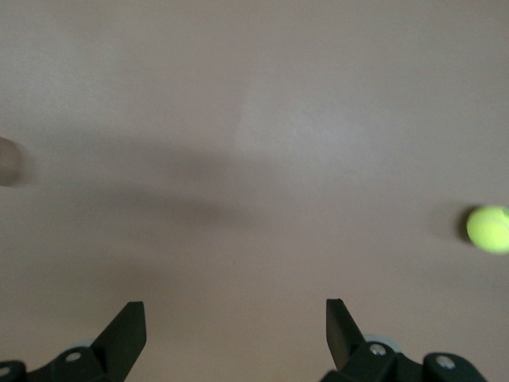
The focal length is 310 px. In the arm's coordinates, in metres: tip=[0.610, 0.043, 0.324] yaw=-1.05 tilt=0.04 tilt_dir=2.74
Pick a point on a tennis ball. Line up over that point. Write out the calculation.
Tennis ball: pixel (488, 222)
Spot straight below the gripper: (253, 201)
Error right in the picture ≈ 0.342 m
Error up in the picture ≈ -0.027 m
Picture right, in the arm's axes = (cos(yaw), sin(yaw)) = (cos(-1.05), sin(-1.05)) = (0.498, -0.867)
Picture up, in the arm's axes = (-sin(yaw), cos(yaw)) = (0.867, 0.498)
Move = error right × picture right + error up × picture up = 0.342 × (0.498, -0.867) + (-0.027) × (0.867, 0.498) = (0.147, -0.310) m
New position = tip + move = (0.610, 0.043) + (0.147, -0.310) = (0.757, -0.267) m
Distance to move = √(0.147² + (-0.310)²) = 0.343 m
Lined up to begin with (within 0.02 m)? 0.343 ≥ 0.02, so no
